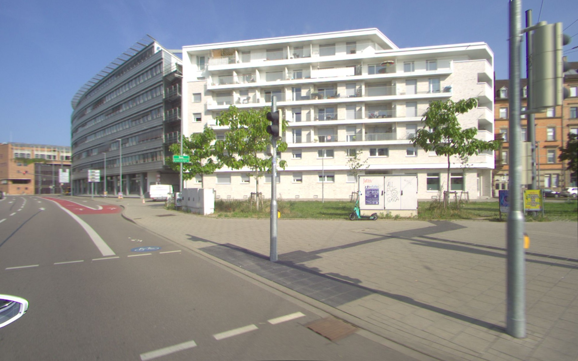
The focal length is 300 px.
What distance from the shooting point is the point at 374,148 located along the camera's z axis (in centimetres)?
3863

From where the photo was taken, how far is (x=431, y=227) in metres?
10.6

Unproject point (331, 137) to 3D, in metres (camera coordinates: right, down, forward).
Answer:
(5.86, -6.36, 40.60)

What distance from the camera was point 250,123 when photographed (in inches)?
603

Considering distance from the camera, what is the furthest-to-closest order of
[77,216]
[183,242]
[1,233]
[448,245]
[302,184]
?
1. [302,184]
2. [77,216]
3. [1,233]
4. [183,242]
5. [448,245]

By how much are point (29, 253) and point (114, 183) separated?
62340mm

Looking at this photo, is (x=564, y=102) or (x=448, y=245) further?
(x=448, y=245)

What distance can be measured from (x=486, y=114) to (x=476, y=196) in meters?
9.82

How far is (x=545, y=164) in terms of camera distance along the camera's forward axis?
48.5m

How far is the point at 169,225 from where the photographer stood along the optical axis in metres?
12.4

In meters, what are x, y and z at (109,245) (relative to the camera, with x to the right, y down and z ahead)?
(-4.97, 1.59, 8.15)

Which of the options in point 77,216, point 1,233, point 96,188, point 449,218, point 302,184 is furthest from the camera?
point 96,188

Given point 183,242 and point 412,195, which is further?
point 412,195

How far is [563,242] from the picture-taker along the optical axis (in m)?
7.99

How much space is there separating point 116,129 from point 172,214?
50.6 meters

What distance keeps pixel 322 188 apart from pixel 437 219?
2747 cm

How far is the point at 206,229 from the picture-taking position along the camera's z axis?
11090mm

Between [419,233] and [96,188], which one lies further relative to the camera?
[96,188]

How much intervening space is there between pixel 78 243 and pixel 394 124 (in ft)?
120

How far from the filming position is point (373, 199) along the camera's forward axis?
13280 millimetres

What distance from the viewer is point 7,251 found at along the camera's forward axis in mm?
7185

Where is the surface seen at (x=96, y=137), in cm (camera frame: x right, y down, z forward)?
(-4272, -1043, 6560)

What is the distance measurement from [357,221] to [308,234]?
145 inches
